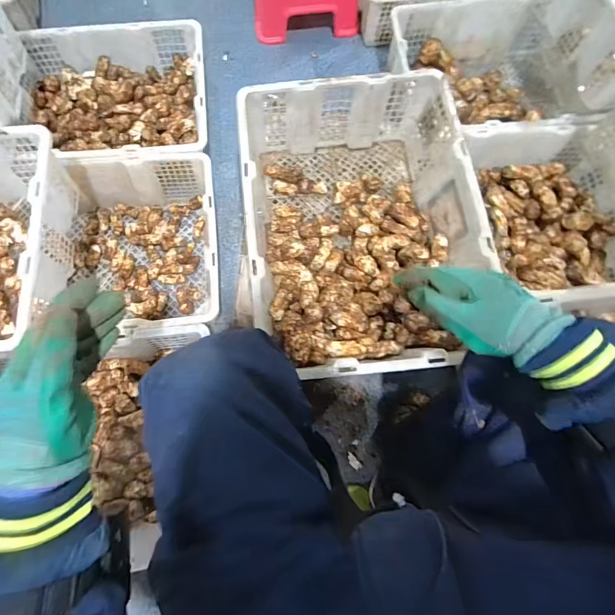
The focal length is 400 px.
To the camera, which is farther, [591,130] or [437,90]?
[591,130]

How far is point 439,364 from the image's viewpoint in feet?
1.803

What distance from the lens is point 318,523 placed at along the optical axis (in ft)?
1.273

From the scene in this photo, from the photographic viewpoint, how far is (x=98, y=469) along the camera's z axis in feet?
2.258

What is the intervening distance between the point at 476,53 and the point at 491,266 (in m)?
0.739

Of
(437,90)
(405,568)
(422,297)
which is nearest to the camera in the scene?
(405,568)

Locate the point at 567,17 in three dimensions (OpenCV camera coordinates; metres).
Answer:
(0.534, -0.604, 0.801)

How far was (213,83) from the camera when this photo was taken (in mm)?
947

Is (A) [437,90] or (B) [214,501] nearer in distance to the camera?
(B) [214,501]

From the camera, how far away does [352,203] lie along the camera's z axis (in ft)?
2.443

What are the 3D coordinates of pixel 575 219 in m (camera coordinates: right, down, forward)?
(0.585, -0.202, 0.915)

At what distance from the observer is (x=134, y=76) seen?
857 millimetres

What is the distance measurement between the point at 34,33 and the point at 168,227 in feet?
1.756

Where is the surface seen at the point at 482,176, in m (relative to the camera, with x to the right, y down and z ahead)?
(0.389, -0.301, 0.903)

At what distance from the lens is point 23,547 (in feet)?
0.884

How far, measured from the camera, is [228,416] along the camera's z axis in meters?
0.387

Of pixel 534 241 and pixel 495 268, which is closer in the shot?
pixel 495 268

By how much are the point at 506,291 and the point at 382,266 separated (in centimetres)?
31.9

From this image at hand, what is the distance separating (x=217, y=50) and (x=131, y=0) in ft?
1.004

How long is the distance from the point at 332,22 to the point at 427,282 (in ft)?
2.990

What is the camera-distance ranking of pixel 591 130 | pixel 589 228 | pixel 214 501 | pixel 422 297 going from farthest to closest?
pixel 589 228
pixel 591 130
pixel 422 297
pixel 214 501

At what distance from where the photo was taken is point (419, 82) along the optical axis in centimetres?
66.4

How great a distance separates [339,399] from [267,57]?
874 millimetres
